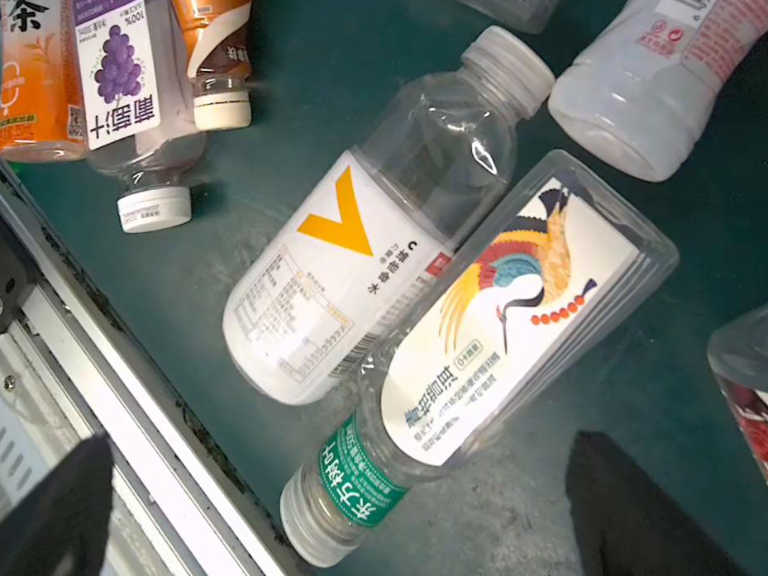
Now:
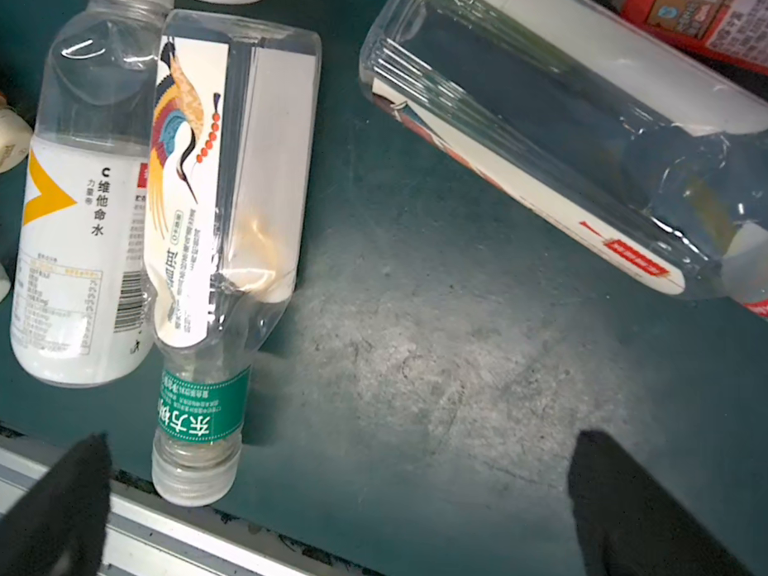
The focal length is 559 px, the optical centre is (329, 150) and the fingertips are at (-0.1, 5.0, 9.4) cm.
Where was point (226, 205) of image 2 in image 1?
[536, 379]
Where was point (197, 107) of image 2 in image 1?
[561, 276]
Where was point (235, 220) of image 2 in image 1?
[530, 392]
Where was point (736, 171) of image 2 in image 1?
out of view
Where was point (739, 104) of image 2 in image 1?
out of view
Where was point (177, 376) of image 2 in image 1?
[374, 461]
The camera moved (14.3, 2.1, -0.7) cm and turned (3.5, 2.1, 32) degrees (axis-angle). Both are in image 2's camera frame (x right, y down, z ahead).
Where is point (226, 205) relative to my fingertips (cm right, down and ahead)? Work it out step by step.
Match in image 1: (536, 379)
Lens distortion: small
Corrected for the turn = (536, 379) rotated by (-3.5, -2.1, -32) degrees = (617, 273)
Disparity in x = 617 - 226 = 391 px
Pixels from centre = 617 - 329 = 288 px
Depth = (focal length * move right - pixels from centre * move ahead) / disparity = (559 * 14.3 - 288 * (-0.7)) / 391 = (7993.7 - (-201.6)) / 391 = 8195.3 / 391 = 21.0 cm
Right of the camera ≈ -3.9 cm
Down from the camera ≈ 1.9 cm
From the fingertips = (right, down, depth) - fingertips = (-3.9, 1.9, 21.0) - (-0.1, 5.0, 9.4) = (-3.8, -3.1, 11.6) cm
Between the fingers? no
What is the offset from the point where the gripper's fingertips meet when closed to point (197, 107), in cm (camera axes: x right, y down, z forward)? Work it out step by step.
Match in image 1: (561, 276)
Lens distortion: small
Corrected for the turn = (561, 276) rotated by (-3.5, -2.1, -32) degrees = (580, 172)
Disparity in x = 580 - 197 = 383 px
Pixels from centre = 580 - 329 = 251 px
Depth = (focal length * move right - pixels from centre * move ahead) / disparity = (559 * 14.3 - 251 * (-0.7)) / 383 = (7993.7 - (-175.7)) / 383 = 8169.4 / 383 = 21.3 cm
Right of the camera ≈ -5.1 cm
Down from the camera ≈ -1.5 cm
From the fingertips = (right, down, depth) - fingertips = (-5.1, -1.5, 21.3) - (-0.1, 5.0, 9.4) = (-5.0, -6.5, 11.9) cm
Between the fingers? no
